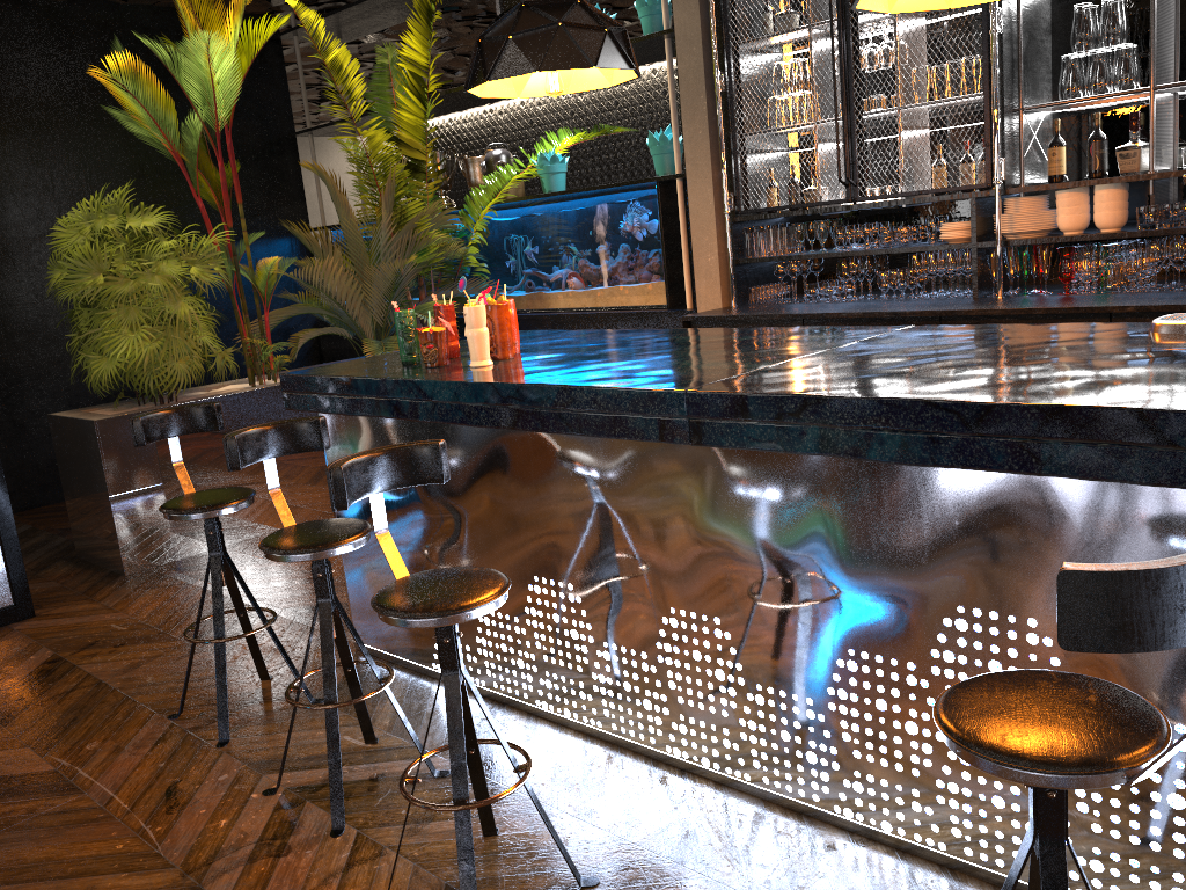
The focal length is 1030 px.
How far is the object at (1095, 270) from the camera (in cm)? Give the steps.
Edges: (1095, 242), (1095, 292)
Actual size ≈ 23.1 cm
Size in the image = 292 − 242 = 50 px
Depth = focal length × actual size / size in the image = 1030 × 23.1 / 50 = 475.9 cm
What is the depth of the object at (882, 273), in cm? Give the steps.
Edges: (882, 255), (882, 297)
Actual size ≈ 23.2 cm
Size in the image = 297 − 255 = 42 px
Depth = focal length × actual size / size in the image = 1030 × 23.2 / 42 = 569.0 cm
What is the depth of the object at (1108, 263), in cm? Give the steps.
Edges: (1108, 244), (1109, 289)
Actual size ≈ 21.6 cm
Size in the image = √((1109 − 1108)² + (289 − 244)²) = 45 px
Depth = focal length × actual size / size in the image = 1030 × 21.6 / 45 = 494.4 cm
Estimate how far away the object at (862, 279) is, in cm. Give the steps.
Edges: (859, 256), (866, 295)
Actual size ≈ 21.7 cm
Size in the image = √((866 − 859)² + (295 − 256)²) = 40 px
Depth = focal length × actual size / size in the image = 1030 × 21.7 / 40 = 558.8 cm
